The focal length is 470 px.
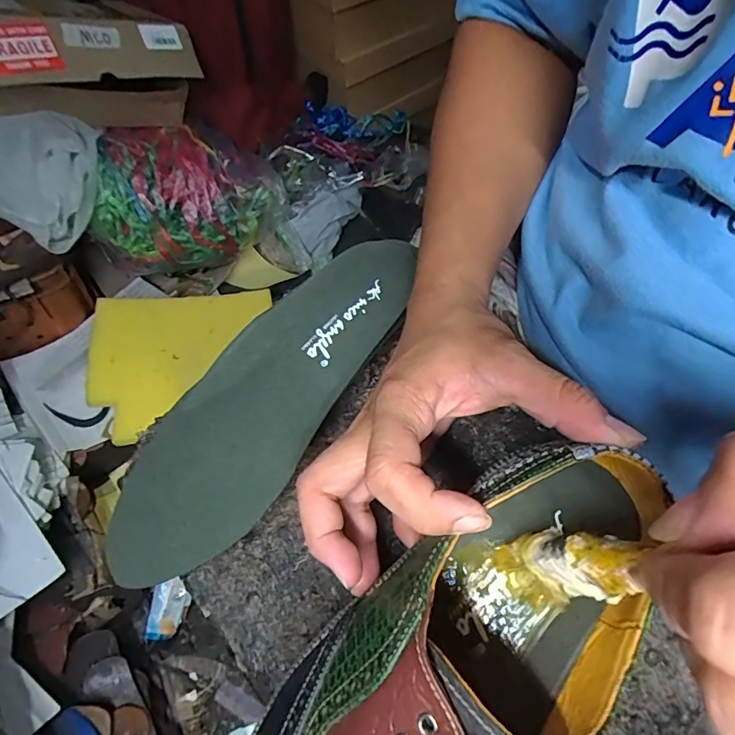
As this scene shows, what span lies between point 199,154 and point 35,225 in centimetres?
24.2

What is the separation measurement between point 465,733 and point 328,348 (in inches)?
8.57

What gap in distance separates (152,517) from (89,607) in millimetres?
453

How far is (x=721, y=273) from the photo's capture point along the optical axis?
0.198 metres

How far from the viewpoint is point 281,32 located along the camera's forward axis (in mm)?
832

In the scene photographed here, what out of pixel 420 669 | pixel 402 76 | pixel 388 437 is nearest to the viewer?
pixel 420 669

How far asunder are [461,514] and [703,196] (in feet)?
0.552

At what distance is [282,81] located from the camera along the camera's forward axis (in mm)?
829

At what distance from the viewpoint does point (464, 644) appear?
0.221m

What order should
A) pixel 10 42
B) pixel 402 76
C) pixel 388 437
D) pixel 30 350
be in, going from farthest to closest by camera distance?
pixel 402 76 > pixel 30 350 > pixel 10 42 > pixel 388 437

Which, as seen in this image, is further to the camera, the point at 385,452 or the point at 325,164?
the point at 325,164

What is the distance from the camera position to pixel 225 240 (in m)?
0.769

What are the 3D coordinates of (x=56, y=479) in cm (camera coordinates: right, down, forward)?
(-42.8, 15.4, 65.2)

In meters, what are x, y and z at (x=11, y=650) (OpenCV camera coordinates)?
(-0.403, 0.320, 0.533)

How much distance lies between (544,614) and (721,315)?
0.492ft

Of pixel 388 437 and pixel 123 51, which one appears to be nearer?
pixel 388 437

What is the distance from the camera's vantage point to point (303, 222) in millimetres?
828

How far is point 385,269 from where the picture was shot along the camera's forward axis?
339 millimetres

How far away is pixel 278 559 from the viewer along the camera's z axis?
0.290 meters

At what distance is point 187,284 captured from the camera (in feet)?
2.787

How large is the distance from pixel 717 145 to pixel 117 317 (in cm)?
72.4

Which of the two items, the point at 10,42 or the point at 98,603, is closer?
the point at 10,42

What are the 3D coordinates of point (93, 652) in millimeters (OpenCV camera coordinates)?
(-347, 361, 597)
